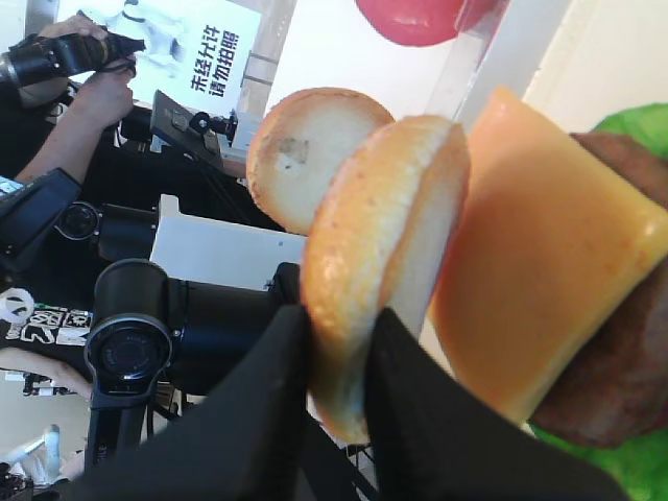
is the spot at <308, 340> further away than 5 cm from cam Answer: Yes
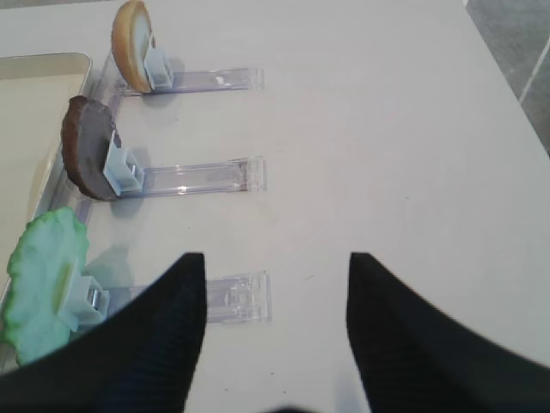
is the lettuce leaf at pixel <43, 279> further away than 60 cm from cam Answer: No
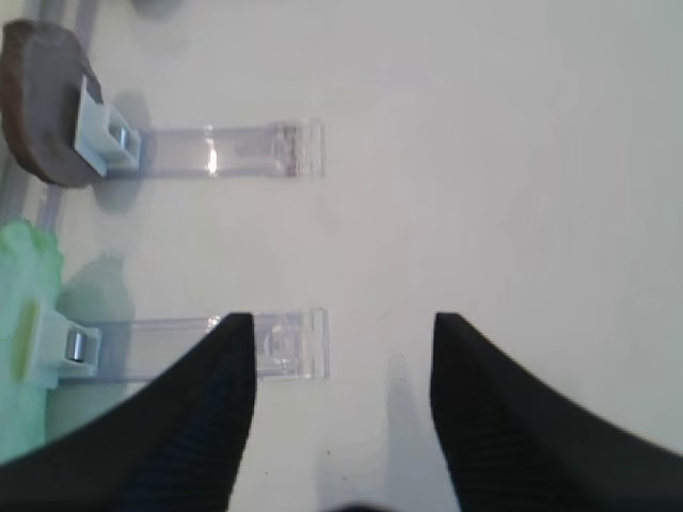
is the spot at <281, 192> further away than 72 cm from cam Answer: No
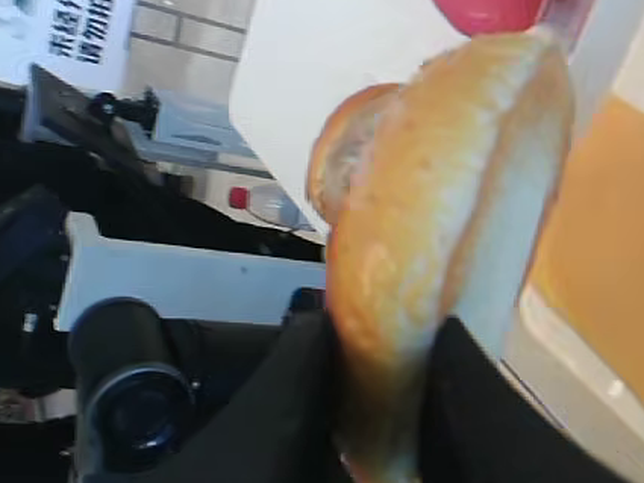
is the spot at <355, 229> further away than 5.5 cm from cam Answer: Yes
